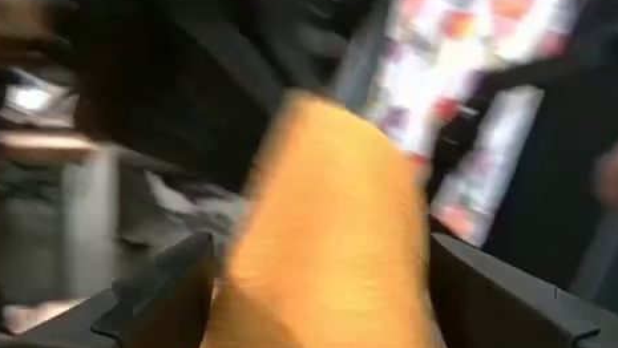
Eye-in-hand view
- camera-nearest of the spot at (499, 35) and the cloth near (320, 257): the cloth near (320, 257)
- point-to-point distance the spot at (461, 326)–the spot at (459, 56): 244.7 cm
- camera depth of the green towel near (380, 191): not in this picture
- camera range to the spot at (137, 221): 226.7 cm
